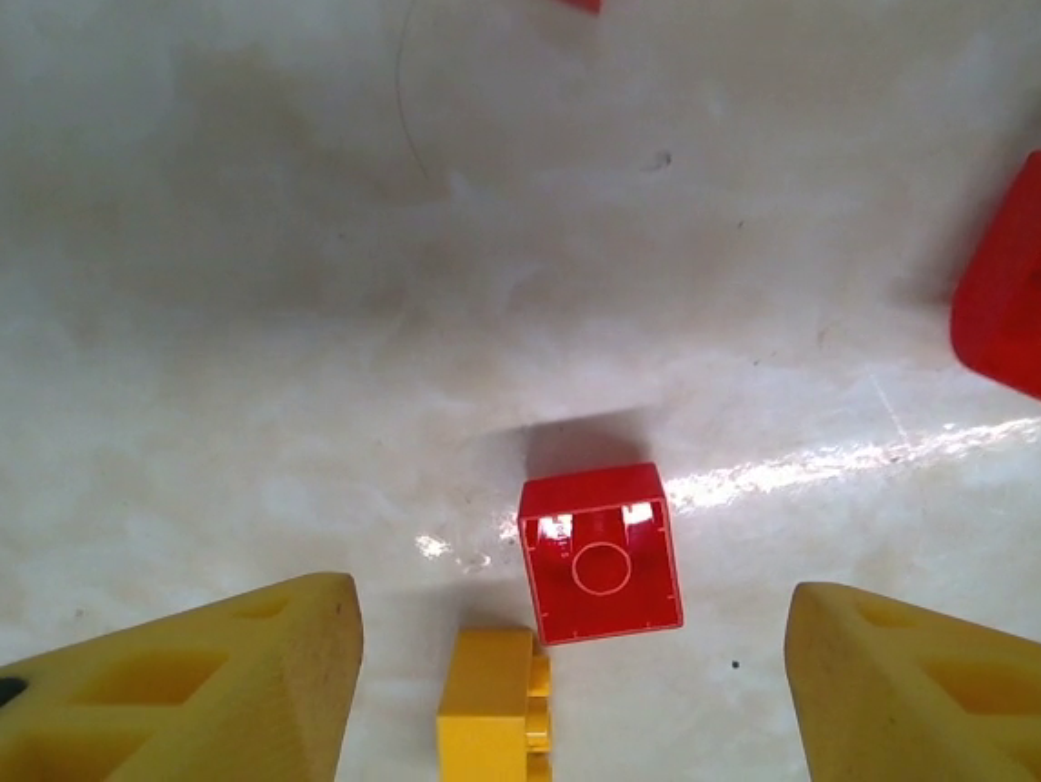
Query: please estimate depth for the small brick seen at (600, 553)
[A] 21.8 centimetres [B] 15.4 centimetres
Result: B
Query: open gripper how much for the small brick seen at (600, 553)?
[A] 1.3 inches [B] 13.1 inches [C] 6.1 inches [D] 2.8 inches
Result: A
